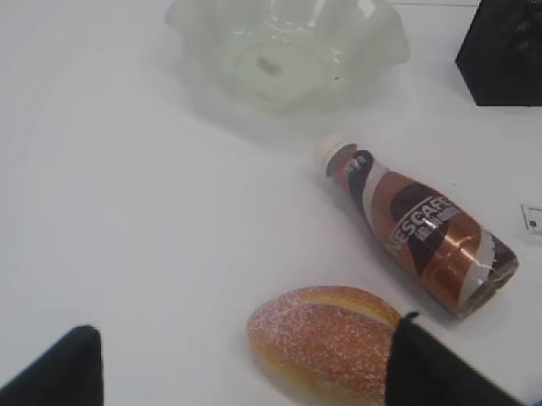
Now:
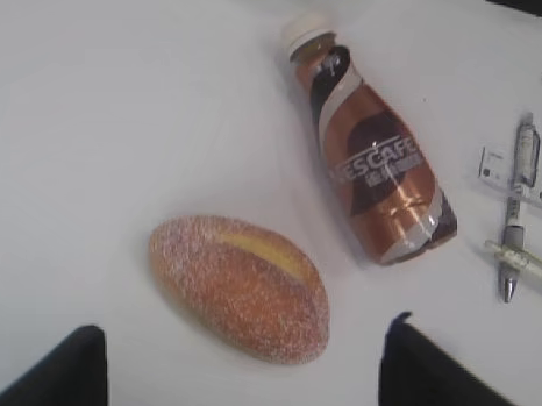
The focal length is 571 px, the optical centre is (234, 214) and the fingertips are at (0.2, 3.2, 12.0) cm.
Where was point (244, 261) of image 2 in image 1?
[329, 310]
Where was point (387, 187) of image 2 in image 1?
[437, 237]
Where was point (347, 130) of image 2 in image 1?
[387, 205]
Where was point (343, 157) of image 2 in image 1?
[392, 226]
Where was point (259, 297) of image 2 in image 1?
[351, 335]
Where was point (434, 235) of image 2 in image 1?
[494, 266]
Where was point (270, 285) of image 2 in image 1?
[357, 324]
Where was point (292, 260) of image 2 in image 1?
[372, 306]
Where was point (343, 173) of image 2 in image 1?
[397, 240]
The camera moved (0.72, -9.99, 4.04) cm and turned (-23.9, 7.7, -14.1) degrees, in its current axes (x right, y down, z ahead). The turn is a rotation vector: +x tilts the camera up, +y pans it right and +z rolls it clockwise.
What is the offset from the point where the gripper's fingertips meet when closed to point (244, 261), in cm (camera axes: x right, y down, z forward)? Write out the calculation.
Same point in image 1: (329, 310)
Lens distortion: small
With the camera's turn undone = (329, 310) rotated by (23.9, -7.7, 14.1) degrees = (255, 81)
Shift in y = 81 - 261 = -180 px
Pixels from centre = 81 - 214 = -133 px
Depth = (focal length * move down - pixels from centre * move ahead) / shift = (571 * (-9.99) - (-133) * 4.04) / (-180) = (-5704.29 - (-537.32)) / (-180) = -5166.97 / (-180) = 28.7 cm
Right of the camera = (x - centre x) * depth / focal length = (244 - 234) * 28.7 / 571 = 0.5 cm
Down from the camera = (y - centre y) * depth / focal length = (261 - 214) * 28.7 / 571 = 2.4 cm
From the fingertips = (right, down, depth) - fingertips = (0.5, 2.4, 28.7) - (0.2, 3.2, 12.0) = (0.3, -0.8, 16.7) cm
Between the fingers? no
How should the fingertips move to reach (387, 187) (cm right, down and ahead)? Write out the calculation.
Same point in image 1: (437, 237)
Lens distortion: small
With the camera's turn undone = (437, 237) rotated by (23.9, -7.7, 14.1) degrees = (380, 36)
Shift in y = 36 - 187 = -151 px
Pixels from centre = 36 - 214 = -178 px
Depth = (focal length * move down - pixels from centre * move ahead) / shift = (571 * (-9.99) - (-178) * 4.04) / (-151) = (-5704.29 - (-719.12)) / (-151) = -4985.17 / (-151) = 33.0 cm
Right of the camera = (x - centre x) * depth / focal length = (387 - 234) * 33.0 / 571 = 8.8 cm
Down from the camera = (y - centre y) * depth / focal length = (187 - 214) * 33.0 / 571 = -1.6 cm
From the fingertips = (right, down, depth) - fingertips = (8.8, -1.6, 33.0) - (0.2, 3.2, 12.0) = (8.6, -4.8, 21.0) cm
Between the fingers? no
